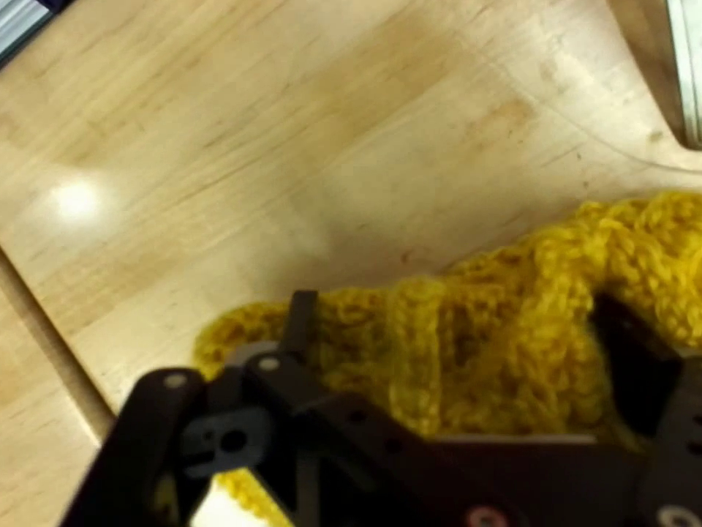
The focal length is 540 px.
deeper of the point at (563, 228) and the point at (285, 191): the point at (285, 191)
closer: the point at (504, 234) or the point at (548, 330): the point at (548, 330)
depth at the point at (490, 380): 14.7 centimeters
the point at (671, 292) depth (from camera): 14.6 centimeters
